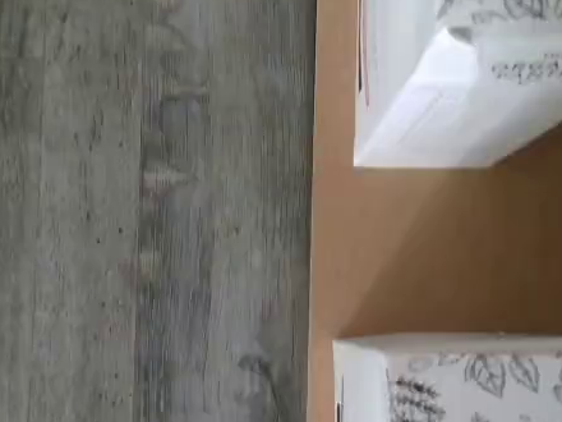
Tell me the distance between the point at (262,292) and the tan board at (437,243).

112 millimeters.

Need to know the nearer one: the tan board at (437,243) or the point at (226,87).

The tan board at (437,243).

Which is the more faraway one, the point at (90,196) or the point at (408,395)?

The point at (90,196).

